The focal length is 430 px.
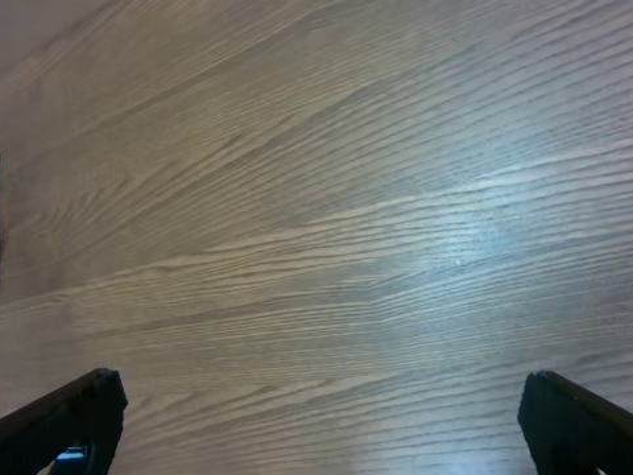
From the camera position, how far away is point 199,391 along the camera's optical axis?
1.675 feet

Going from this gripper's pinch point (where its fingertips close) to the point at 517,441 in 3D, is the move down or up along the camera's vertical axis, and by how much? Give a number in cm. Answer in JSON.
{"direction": "down", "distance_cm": 14.0}

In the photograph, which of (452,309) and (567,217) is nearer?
(567,217)

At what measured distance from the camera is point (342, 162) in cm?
44.1

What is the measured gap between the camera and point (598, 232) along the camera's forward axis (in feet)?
1.123

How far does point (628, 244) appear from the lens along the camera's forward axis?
333 mm

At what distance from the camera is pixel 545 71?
362 millimetres

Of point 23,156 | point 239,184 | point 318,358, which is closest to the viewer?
point 318,358

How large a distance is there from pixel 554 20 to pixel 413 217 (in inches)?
8.12

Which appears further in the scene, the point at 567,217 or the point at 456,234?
the point at 456,234

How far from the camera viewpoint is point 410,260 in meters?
0.407

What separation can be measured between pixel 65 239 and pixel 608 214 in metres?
0.666

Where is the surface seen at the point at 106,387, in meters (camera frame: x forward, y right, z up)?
(0.089, -0.044, -0.031)

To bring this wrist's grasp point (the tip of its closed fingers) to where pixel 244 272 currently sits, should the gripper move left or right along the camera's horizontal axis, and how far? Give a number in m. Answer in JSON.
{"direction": "left", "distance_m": 0.082}

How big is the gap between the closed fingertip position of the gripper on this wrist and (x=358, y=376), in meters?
0.350

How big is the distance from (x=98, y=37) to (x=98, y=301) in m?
0.374

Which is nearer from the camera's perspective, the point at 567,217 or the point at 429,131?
the point at 567,217

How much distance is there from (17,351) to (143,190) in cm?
35.2

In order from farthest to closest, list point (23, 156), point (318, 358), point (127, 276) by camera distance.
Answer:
point (23, 156) → point (127, 276) → point (318, 358)

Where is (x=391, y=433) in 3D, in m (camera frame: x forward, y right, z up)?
(0.411, 0.072, -0.189)

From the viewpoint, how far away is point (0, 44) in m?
0.710

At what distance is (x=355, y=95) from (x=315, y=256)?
171 mm

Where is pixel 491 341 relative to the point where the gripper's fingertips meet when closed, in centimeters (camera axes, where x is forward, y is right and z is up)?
(28.0, 15.3, -5.7)

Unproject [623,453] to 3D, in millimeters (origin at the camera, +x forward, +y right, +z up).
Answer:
(64, 47, -33)

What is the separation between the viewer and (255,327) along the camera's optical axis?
1.576ft

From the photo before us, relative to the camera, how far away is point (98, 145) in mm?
600

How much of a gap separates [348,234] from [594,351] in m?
0.234
